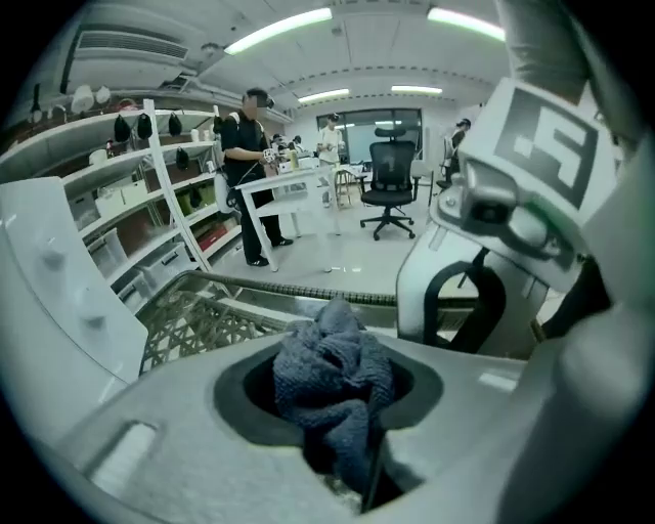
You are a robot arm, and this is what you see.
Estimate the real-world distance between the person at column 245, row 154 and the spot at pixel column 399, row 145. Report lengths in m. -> 1.57 m.
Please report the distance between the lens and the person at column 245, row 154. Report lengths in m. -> 0.95 m.
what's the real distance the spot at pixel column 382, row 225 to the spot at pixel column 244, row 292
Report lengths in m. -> 1.69 m.
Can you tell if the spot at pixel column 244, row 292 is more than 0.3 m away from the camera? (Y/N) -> N.
